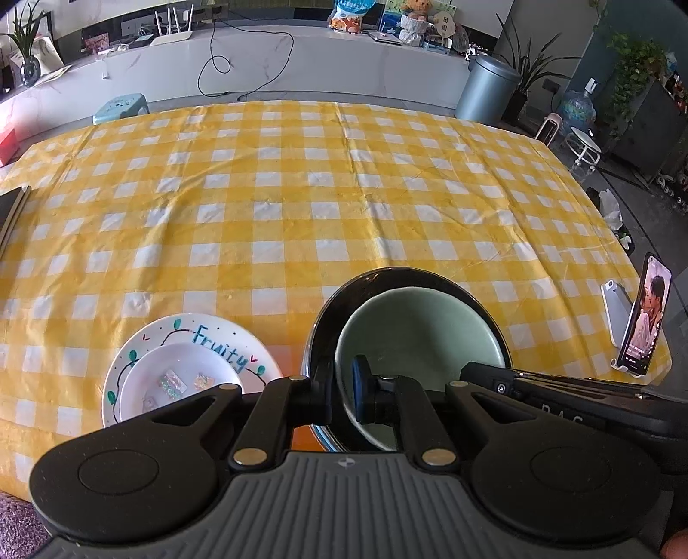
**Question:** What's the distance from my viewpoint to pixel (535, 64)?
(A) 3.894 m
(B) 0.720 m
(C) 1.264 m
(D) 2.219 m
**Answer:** (C)

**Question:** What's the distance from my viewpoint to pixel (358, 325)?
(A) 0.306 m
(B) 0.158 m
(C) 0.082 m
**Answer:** (B)

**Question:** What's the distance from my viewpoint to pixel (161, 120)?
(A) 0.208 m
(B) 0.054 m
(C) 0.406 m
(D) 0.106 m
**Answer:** (C)

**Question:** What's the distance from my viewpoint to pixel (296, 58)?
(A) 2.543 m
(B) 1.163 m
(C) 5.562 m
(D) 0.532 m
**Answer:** (B)

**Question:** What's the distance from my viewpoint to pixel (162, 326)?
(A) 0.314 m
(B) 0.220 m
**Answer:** (B)

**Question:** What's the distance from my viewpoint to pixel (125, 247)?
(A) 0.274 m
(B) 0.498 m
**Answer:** (A)

